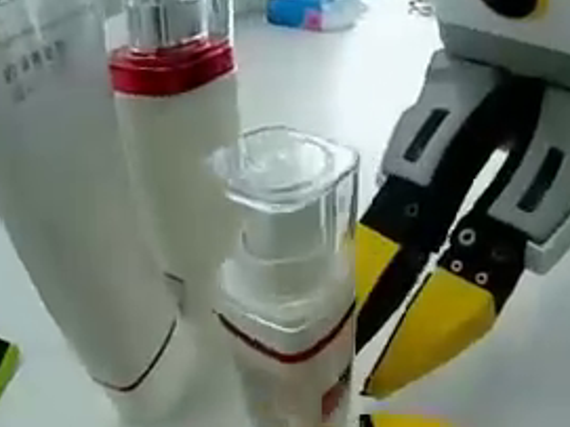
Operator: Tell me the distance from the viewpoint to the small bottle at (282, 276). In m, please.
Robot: I'd estimate 0.081 meters.
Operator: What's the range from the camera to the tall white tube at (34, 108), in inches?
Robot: About 3.6 inches.
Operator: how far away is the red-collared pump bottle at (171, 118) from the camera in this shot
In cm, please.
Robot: About 13.4 centimeters from the camera.
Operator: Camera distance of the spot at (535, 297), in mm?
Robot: Depth: 209 millimeters.
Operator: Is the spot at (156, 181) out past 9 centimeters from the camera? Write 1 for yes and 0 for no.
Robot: 1
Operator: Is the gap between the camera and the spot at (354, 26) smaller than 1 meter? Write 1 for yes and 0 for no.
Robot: 1
